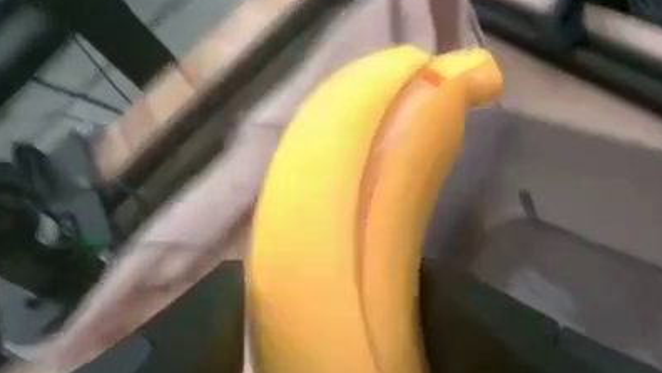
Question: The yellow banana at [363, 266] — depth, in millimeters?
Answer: 94 mm

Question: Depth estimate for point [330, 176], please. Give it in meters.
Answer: 0.096 m

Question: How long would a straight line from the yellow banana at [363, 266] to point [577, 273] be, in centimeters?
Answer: 20.7 cm

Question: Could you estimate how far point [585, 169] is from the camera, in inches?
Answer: 11.2 in

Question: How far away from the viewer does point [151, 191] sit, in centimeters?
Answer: 43.3 cm

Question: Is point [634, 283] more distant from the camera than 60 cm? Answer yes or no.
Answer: no

